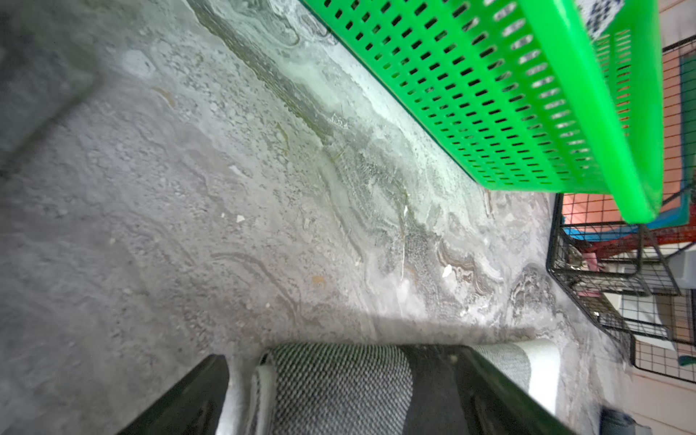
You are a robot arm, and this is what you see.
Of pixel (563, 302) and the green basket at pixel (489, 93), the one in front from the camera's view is the green basket at pixel (489, 93).
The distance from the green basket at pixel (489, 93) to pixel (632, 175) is 8 cm.
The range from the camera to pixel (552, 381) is 24 cm.
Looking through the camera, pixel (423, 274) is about 18 cm away.
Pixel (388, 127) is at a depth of 17 cm.
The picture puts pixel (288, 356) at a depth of 10 cm.
